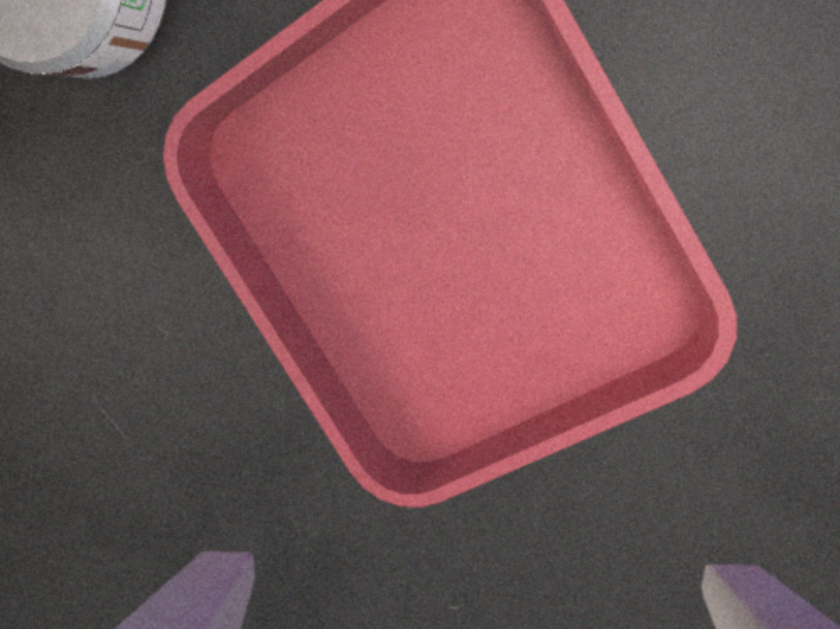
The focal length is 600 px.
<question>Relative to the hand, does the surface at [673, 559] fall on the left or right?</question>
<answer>right</answer>
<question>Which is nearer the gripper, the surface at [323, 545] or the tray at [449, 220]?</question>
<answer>tray</answer>
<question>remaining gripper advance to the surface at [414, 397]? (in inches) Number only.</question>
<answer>6.9</answer>
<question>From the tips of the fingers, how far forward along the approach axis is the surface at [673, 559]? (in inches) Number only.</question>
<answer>6.1</answer>
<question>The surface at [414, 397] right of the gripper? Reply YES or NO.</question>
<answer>NO</answer>
